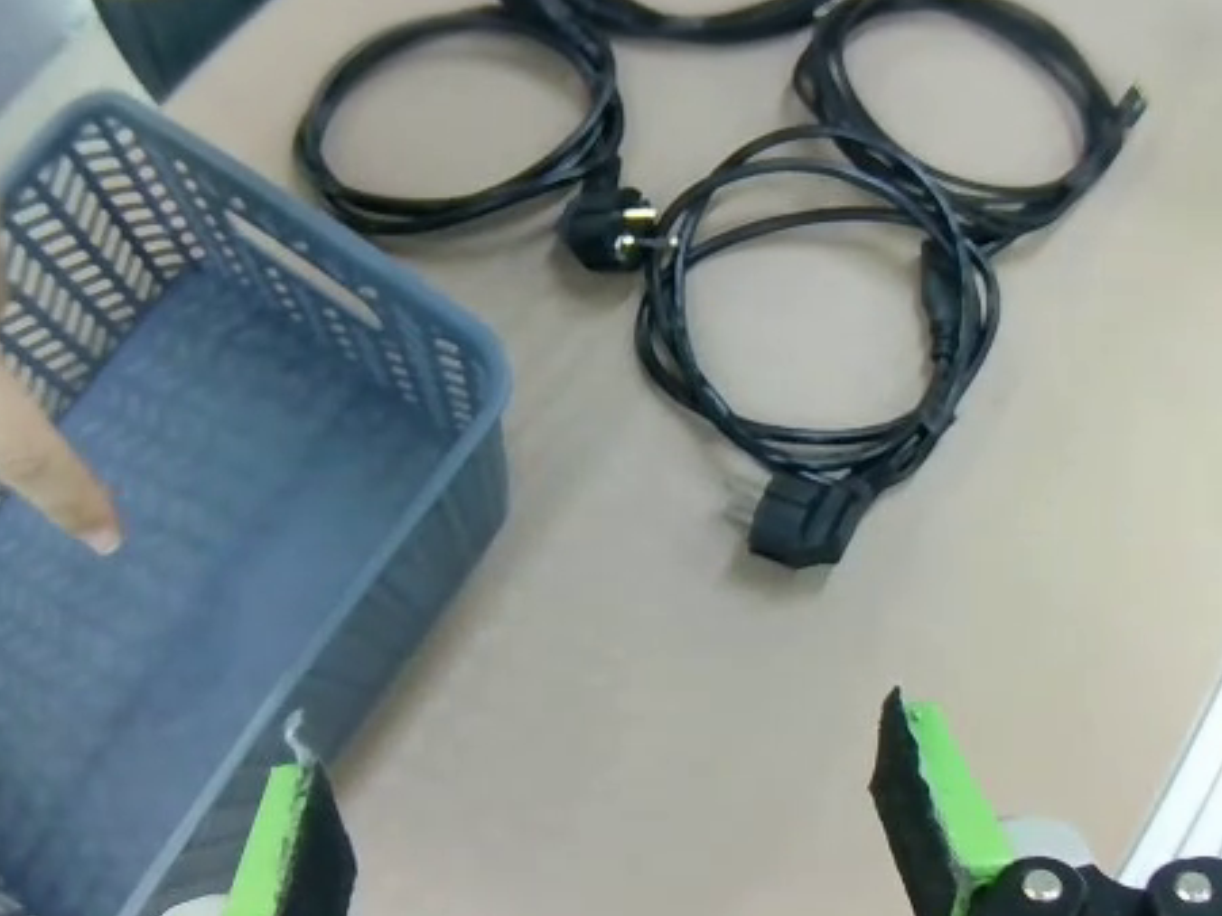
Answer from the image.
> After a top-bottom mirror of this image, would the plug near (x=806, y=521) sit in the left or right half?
right
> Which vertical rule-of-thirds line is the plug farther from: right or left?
left
